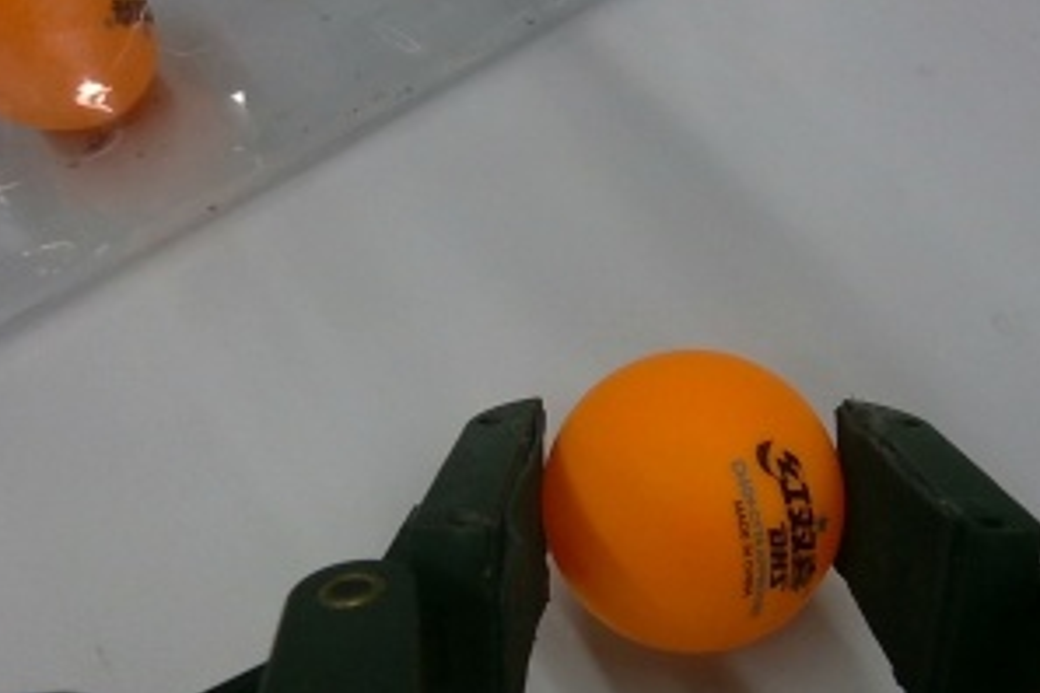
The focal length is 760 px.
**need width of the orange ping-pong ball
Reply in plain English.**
To grasp the orange ping-pong ball, the gripper must open about 1.3 inches.

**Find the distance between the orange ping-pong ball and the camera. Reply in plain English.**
The camera depth at the orange ping-pong ball is 2.9 inches.

